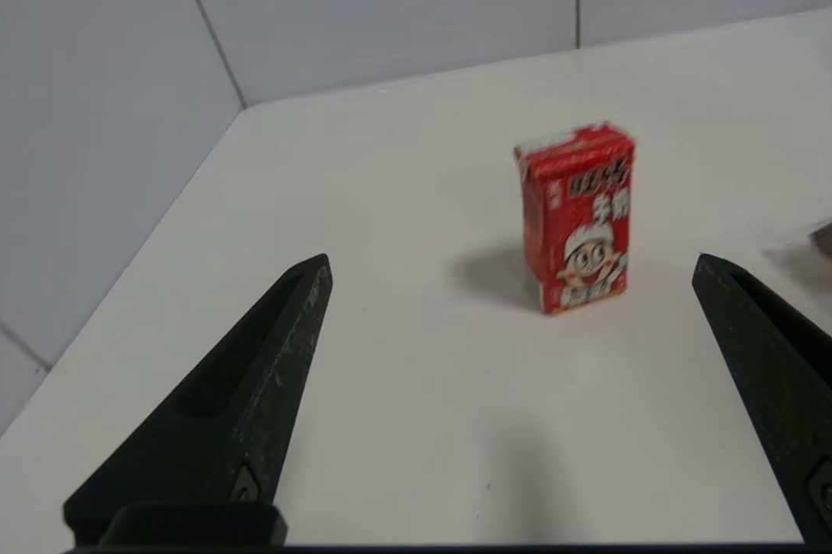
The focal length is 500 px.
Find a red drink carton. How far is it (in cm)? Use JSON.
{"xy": [573, 164], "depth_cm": 21.1}
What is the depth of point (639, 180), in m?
0.346
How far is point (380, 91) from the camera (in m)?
0.553
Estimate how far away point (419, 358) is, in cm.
25.4
